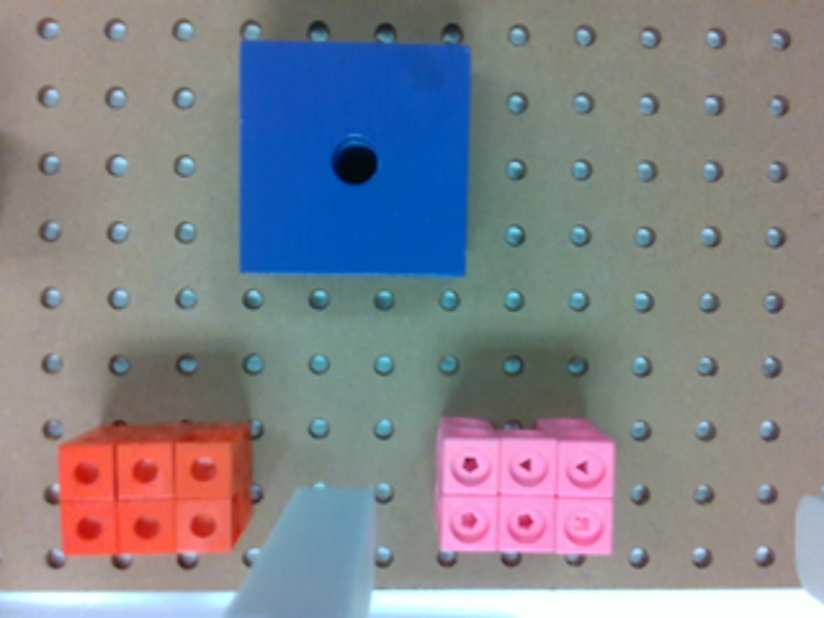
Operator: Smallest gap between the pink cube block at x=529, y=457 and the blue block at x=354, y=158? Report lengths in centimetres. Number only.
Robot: 5.7
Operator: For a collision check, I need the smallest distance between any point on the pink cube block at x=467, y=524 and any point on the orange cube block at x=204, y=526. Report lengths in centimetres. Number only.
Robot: 6.9
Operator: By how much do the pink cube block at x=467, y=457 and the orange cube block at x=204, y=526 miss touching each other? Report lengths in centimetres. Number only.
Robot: 6.9
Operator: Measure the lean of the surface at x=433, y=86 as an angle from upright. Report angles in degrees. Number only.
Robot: 89
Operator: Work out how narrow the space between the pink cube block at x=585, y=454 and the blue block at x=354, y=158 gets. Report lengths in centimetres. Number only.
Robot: 6.5
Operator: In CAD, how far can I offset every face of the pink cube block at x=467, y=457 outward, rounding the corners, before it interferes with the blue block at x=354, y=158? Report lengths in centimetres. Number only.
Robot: 5.3
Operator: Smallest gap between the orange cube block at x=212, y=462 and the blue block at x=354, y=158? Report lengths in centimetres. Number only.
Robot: 5.8
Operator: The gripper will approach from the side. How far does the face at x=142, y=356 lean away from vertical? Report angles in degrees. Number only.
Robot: 90
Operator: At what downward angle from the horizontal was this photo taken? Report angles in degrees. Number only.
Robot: 87
